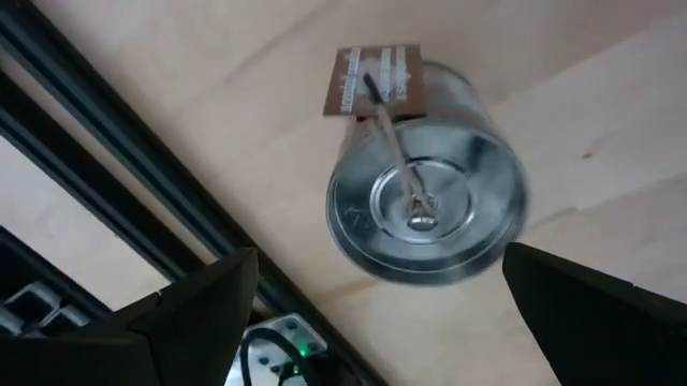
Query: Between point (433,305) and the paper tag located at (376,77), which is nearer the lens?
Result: the paper tag located at (376,77)
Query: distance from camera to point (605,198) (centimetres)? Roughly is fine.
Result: approx. 22 centimetres
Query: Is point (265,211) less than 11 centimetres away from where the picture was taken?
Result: no
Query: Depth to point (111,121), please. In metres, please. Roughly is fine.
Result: approx. 0.21 metres
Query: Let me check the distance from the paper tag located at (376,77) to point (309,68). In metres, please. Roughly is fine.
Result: approx. 0.08 metres
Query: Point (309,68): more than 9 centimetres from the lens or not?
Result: yes
